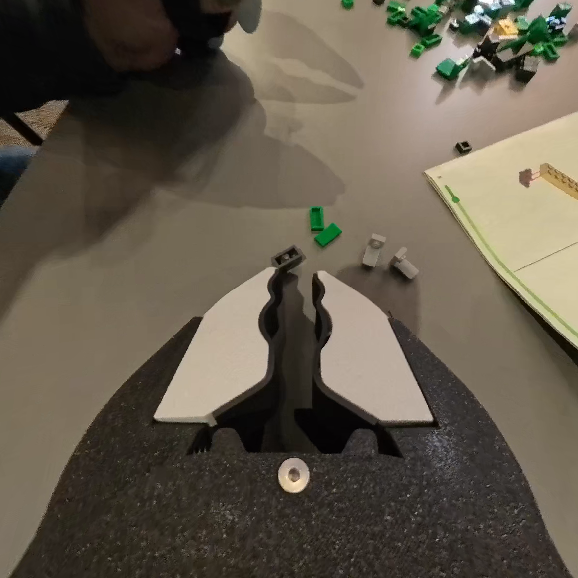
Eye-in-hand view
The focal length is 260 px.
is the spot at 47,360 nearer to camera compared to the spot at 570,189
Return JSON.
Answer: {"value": true}
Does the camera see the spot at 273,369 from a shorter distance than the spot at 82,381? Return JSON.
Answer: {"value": true}
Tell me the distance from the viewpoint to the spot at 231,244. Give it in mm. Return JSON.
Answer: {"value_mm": 164}
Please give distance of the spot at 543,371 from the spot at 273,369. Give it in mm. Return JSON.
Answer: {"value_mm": 156}
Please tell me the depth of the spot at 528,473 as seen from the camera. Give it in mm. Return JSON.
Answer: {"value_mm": 122}
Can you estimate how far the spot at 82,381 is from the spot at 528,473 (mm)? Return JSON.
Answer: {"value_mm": 227}
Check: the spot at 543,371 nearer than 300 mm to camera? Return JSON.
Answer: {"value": true}
